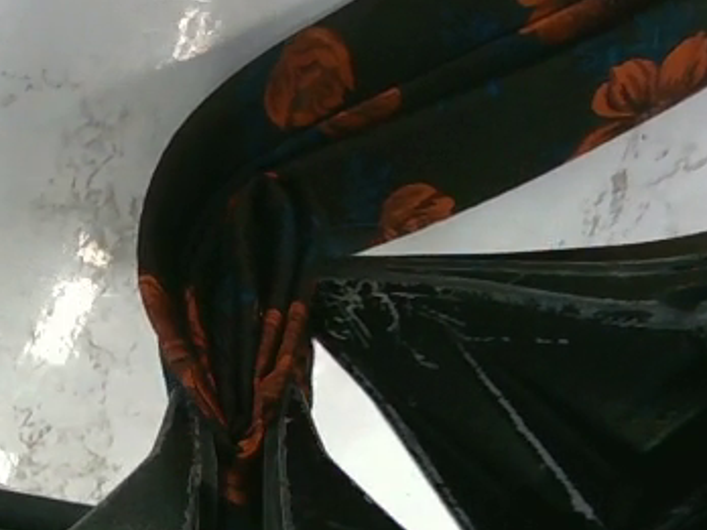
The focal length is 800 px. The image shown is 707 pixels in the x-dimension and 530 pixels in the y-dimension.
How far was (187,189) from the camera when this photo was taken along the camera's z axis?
172 millimetres

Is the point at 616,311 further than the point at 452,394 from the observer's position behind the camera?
No

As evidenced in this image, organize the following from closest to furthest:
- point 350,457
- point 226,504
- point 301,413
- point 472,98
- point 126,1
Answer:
point 226,504
point 301,413
point 126,1
point 472,98
point 350,457

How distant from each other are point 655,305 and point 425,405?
5.2cm

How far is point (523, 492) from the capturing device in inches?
6.07

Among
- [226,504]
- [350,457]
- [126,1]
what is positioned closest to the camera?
[226,504]

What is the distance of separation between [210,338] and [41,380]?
0.227 feet

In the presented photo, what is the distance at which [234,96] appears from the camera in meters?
0.173

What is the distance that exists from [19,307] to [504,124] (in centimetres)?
12.2

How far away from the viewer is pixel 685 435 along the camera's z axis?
138 mm

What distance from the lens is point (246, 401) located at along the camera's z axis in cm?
12.8

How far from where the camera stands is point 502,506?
157 millimetres

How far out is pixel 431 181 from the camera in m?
0.195

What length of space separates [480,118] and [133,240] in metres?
0.086

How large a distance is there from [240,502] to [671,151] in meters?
0.192

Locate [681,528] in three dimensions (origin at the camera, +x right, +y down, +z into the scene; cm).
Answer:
(5.0, 4.1, 12.8)

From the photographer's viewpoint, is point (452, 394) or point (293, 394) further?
point (452, 394)

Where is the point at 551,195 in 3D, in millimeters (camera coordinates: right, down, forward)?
(54, -19, 230)

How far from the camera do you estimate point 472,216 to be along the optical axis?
8.69 inches

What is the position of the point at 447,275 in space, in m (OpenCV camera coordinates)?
(0.017, 0.002, 0.155)

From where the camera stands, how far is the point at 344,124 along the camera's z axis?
0.596 ft

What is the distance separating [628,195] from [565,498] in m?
0.122

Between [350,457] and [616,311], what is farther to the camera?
[350,457]
